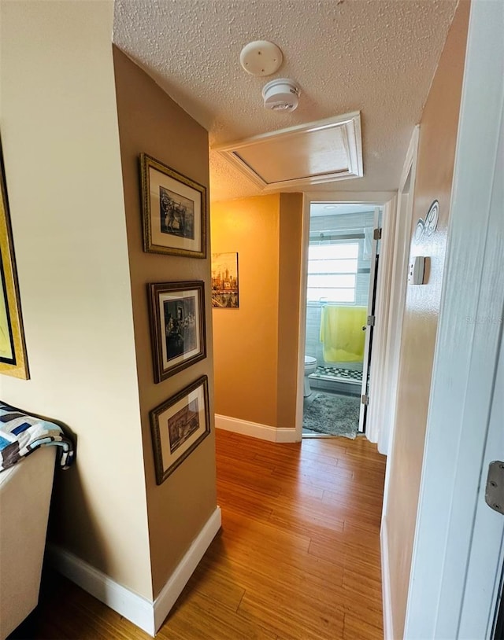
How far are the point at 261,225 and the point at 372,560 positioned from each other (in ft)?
7.53

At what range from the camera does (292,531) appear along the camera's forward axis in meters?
1.56

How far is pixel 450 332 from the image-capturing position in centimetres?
56

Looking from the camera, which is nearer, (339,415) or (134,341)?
(134,341)

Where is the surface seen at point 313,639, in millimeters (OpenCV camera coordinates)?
(251, 1298, 1078)

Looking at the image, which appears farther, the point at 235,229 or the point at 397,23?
the point at 235,229

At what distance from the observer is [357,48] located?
2.66 ft

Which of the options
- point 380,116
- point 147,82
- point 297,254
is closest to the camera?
point 147,82

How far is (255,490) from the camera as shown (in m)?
1.88

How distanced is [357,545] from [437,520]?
1.19m

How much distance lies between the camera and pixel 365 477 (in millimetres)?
2004

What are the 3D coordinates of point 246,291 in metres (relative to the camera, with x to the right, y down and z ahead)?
(-0.05, -0.26, 2.38)

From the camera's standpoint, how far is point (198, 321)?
1.28m

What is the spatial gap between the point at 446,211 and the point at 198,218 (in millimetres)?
950

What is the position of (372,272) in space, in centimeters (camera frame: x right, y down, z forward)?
(106, -42, 236)

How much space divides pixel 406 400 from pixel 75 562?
1686 mm

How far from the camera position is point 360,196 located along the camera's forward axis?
215 centimetres

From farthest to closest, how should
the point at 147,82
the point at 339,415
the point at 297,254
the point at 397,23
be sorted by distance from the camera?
the point at 339,415 > the point at 297,254 > the point at 147,82 > the point at 397,23

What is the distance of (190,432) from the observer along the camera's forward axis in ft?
4.16

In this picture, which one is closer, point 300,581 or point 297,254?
point 300,581

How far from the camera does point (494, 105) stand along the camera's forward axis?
0.49 meters

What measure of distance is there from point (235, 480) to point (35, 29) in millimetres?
2492

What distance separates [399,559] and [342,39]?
1.75 meters
